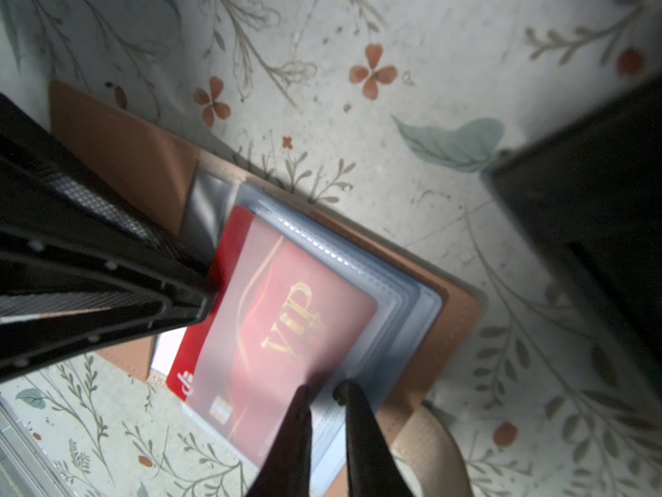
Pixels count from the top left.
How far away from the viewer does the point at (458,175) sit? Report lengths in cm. The point at (458,175) sits about 8 centimeters away.
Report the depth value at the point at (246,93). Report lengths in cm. 9 centimeters, roughly.
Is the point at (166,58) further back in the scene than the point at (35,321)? yes
